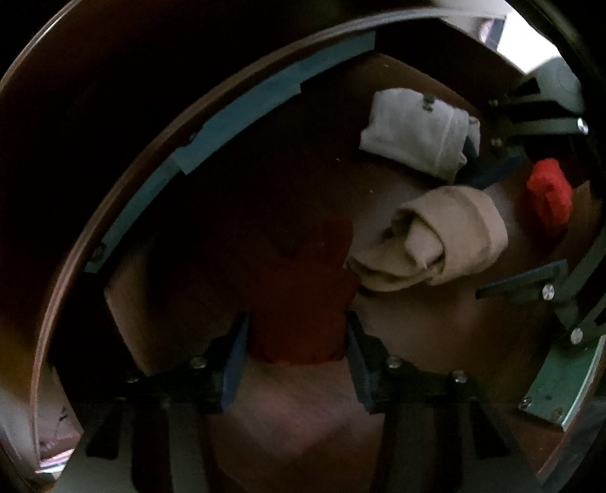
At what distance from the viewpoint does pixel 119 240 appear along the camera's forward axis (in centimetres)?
15.5

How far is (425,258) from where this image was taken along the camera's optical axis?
9.4cm

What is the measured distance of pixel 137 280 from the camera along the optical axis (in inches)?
5.83

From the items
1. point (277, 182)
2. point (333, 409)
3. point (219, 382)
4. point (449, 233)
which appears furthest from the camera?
point (277, 182)

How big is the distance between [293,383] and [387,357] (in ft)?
0.222

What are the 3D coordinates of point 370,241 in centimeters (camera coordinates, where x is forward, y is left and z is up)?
(13.2, -4.4, 1.0)

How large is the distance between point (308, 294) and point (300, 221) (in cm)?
4.9

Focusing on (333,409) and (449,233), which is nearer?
(449,233)

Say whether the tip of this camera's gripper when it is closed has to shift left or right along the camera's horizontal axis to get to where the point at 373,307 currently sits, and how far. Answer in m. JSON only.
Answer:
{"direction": "right", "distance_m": 0.044}

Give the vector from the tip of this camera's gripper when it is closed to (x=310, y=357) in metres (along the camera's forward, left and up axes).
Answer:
(-0.031, -0.007, -0.010)

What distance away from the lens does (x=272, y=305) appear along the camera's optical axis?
110 millimetres

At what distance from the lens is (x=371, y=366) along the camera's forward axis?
0.236 feet

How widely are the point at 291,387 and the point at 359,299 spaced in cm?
6.5

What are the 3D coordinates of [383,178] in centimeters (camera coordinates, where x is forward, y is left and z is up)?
(13.7, -5.7, 5.2)

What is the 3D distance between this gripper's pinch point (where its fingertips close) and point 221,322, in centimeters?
4.6

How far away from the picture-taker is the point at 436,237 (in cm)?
9.5

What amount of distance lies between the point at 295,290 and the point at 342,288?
23 mm

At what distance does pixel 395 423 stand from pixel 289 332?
6.6 centimetres

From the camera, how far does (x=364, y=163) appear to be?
140 mm

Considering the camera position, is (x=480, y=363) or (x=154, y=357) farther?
(x=154, y=357)

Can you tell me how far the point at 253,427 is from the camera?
0.117 meters

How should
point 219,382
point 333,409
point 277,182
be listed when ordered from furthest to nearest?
point 277,182, point 333,409, point 219,382

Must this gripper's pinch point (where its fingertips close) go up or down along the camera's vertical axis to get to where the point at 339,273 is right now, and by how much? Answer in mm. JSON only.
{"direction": "up", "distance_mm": 27}

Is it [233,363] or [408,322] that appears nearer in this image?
[233,363]

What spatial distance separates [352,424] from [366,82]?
0.856 feet

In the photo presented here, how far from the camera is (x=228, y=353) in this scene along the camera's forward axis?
80 millimetres

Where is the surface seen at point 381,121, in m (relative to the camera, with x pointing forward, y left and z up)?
(0.111, -0.050, 0.080)
